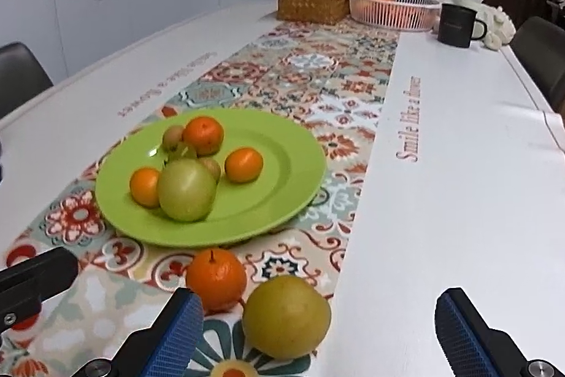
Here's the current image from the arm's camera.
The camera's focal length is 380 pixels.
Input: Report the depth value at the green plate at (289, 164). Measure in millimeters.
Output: About 359 mm.
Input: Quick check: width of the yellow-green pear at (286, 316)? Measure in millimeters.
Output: About 49 mm.
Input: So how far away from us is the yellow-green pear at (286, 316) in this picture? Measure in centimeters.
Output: About 19.4 cm.
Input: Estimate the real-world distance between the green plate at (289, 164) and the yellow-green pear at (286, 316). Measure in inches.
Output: About 7.4 in.
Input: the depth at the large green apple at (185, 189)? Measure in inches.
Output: About 10.9 in.
